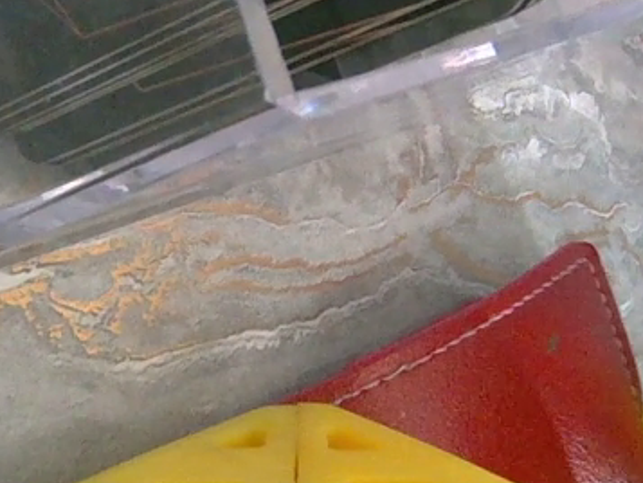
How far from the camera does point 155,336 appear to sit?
9.4 cm

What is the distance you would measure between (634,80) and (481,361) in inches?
4.46

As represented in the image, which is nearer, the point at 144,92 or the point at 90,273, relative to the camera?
the point at 144,92

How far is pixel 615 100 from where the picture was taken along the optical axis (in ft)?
0.61

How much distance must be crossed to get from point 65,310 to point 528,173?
10.4 centimetres

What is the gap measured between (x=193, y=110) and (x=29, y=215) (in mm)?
29

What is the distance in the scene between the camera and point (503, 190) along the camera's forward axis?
148mm

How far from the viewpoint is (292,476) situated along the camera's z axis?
72 millimetres

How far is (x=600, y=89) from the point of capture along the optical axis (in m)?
0.18

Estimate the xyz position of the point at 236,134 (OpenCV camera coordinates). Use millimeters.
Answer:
(-7, -9, 60)

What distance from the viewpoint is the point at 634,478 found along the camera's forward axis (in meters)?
0.14

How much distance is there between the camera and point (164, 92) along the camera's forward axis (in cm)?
6.5

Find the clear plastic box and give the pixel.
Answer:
[418, 78]

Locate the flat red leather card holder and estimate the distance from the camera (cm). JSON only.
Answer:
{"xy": [508, 377], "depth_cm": 12.4}

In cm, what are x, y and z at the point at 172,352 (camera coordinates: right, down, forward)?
(-2.0, 1.5, 9.6)

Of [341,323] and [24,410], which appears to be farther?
[341,323]

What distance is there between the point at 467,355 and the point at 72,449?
6.3cm

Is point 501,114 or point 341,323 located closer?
point 341,323

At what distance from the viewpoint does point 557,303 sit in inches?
5.28
